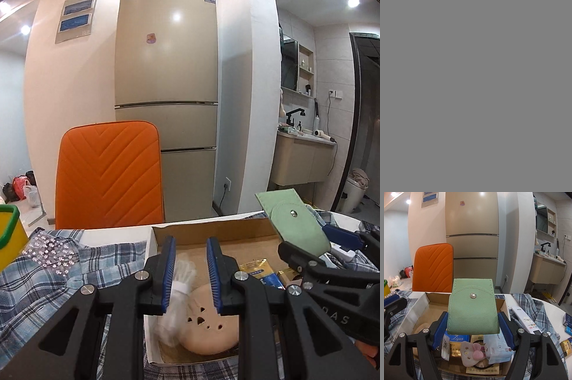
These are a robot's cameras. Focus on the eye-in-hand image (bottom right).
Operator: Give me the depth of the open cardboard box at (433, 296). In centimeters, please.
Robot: 25 cm.
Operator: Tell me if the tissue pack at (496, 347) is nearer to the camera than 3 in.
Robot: No.
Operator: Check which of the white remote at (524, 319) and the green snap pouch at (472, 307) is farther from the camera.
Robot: The white remote.
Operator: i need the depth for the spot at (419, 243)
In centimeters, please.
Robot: 117 cm.
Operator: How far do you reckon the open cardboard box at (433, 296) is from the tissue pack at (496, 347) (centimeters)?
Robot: 22 cm.
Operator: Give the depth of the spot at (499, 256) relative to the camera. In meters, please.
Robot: 1.39 m.
